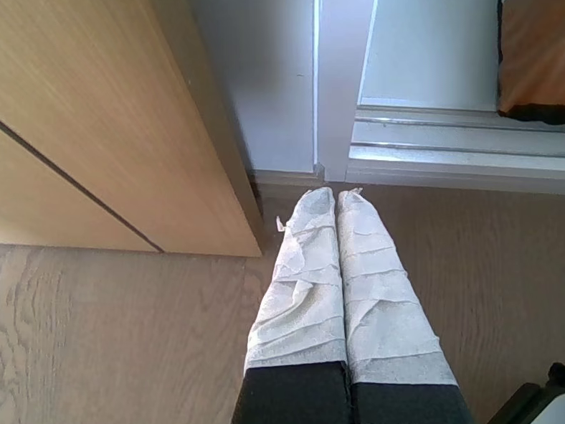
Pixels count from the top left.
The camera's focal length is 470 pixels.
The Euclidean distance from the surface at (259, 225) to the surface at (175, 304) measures 0.187 m.
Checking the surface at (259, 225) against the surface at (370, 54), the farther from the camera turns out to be the surface at (370, 54).
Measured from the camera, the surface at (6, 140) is 0.367 m away.
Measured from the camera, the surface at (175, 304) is 0.691 m away.
